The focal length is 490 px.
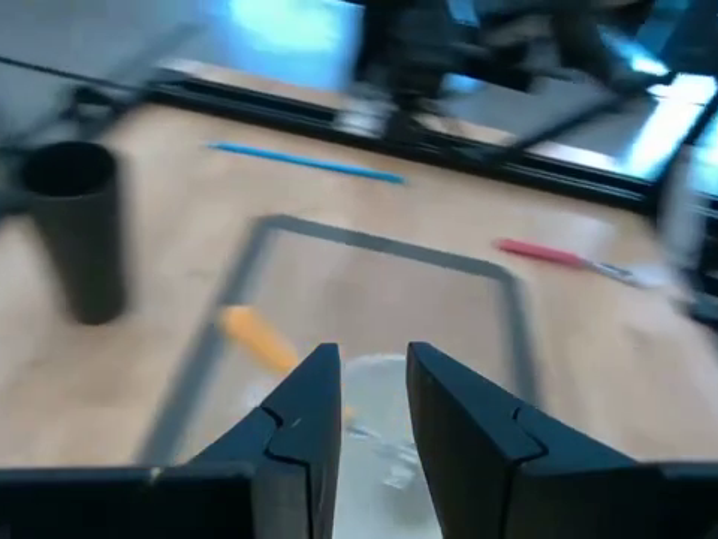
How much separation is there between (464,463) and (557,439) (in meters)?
0.016

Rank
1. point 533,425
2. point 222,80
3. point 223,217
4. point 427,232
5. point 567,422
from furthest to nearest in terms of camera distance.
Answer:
point 222,80, point 427,232, point 223,217, point 567,422, point 533,425

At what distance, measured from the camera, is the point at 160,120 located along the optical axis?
645 millimetres

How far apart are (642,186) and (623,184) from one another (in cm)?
2.7

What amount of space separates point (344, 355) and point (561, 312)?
0.242 metres

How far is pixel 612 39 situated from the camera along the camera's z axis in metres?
0.275

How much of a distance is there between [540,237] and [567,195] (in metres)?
0.134

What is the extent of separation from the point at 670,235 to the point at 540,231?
0.173 metres

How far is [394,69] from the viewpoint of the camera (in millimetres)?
650

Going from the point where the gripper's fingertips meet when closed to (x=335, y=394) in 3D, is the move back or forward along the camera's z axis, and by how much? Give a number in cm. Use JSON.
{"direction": "back", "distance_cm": 2.7}

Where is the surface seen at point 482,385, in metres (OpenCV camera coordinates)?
(0.021, 0.020, 0.083)

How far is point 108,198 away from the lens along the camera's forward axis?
314mm

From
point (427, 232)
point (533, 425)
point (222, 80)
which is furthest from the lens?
point (222, 80)

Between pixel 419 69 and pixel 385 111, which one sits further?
pixel 385 111

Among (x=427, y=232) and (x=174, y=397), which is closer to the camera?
(x=174, y=397)

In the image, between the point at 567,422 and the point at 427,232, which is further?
the point at 427,232

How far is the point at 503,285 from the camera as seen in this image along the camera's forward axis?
1.713 feet

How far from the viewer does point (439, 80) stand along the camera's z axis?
2.108 ft

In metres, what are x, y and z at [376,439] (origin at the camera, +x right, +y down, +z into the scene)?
(0.011, 0.115, 0.328)

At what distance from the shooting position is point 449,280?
20.13 inches

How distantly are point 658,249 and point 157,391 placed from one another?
2.020 feet

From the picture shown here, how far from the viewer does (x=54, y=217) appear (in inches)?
11.78

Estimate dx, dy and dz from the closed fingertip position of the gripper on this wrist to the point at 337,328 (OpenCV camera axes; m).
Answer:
(-0.022, 0.032, 0.320)

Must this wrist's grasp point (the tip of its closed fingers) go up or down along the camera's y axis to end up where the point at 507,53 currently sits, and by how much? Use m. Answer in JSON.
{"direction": "up", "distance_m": 0.159}

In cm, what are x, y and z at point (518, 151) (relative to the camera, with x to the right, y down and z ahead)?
(21.8, -16.2, 68.5)

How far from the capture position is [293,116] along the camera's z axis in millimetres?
697

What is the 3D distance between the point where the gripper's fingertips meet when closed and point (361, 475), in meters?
0.250
